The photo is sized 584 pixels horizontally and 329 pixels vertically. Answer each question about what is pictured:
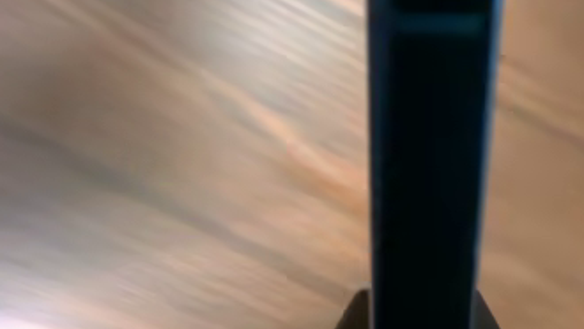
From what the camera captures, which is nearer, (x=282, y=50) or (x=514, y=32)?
(x=282, y=50)

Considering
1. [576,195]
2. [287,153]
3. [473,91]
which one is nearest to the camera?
[473,91]

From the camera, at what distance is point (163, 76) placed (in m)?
0.331

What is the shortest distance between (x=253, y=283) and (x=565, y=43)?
0.887ft

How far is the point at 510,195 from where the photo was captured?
15.78 inches

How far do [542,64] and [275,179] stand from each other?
0.669ft

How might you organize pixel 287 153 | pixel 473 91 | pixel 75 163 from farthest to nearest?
pixel 287 153
pixel 75 163
pixel 473 91

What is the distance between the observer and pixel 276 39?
1.114ft

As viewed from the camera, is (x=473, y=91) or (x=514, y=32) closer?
(x=473, y=91)

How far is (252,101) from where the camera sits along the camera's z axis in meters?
0.345

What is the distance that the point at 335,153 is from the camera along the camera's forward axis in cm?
36.4

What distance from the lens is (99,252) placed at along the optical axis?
0.347 metres

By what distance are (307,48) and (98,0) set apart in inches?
4.45

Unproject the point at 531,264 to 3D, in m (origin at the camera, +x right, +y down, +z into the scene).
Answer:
(0.182, 0.077, 0.420)

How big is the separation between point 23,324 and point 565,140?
0.363 m

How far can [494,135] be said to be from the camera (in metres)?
0.386

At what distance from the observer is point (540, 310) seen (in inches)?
16.99

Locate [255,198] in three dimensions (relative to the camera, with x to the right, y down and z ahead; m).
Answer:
(-0.020, 0.020, 0.359)

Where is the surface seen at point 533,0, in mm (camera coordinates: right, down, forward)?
(166, -113, 370)

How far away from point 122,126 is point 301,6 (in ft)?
0.392

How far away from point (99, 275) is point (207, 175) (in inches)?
3.10

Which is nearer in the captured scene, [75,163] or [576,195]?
[75,163]

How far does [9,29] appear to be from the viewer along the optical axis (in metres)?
0.311
